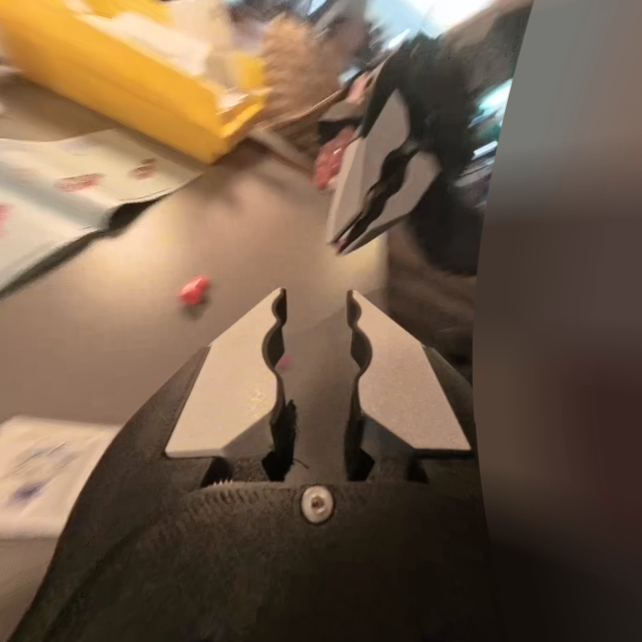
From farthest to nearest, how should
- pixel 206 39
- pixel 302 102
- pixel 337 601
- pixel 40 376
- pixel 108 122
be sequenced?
pixel 302 102
pixel 206 39
pixel 108 122
pixel 40 376
pixel 337 601

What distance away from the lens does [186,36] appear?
424 mm

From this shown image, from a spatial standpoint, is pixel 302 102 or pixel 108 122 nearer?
pixel 108 122

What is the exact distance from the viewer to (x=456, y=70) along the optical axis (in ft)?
0.62

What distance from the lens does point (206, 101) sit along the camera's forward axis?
344 mm

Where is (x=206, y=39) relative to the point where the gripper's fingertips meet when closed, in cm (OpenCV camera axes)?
(-18.5, -43.6, 28.0)

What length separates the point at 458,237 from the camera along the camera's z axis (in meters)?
0.33

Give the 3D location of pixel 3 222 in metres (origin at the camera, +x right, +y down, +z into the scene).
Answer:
(-0.253, -0.079, 0.215)

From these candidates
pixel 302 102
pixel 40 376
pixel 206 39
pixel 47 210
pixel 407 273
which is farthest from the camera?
pixel 407 273

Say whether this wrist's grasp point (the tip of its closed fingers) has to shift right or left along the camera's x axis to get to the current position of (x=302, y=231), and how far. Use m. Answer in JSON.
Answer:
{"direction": "left", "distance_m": 0.027}

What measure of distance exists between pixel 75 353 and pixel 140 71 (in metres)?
0.36

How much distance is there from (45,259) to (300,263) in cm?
23.8

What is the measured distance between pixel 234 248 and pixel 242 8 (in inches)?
141.24

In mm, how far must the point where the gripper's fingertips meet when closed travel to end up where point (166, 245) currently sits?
214

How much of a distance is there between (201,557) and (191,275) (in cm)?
26.3

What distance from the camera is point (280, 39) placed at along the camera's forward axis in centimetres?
51.8

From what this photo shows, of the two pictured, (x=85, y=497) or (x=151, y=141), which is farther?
(x=151, y=141)

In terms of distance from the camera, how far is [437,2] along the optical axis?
2.69m

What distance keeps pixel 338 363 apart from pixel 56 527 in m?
0.21

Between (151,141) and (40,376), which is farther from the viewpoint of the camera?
(151,141)

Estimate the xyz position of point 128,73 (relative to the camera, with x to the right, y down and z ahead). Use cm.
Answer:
(-23.9, -30.8, 33.5)

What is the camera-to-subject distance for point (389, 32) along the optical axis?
8.947 ft

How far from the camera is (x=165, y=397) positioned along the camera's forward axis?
75 mm

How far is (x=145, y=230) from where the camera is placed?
0.28 m

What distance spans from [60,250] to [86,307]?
5.9 centimetres

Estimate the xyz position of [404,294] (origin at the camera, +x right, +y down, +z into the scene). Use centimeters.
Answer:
(51.9, -16.5, 167.6)

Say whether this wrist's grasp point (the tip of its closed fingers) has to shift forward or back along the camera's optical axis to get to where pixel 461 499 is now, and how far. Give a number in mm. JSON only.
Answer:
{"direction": "back", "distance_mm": 98}
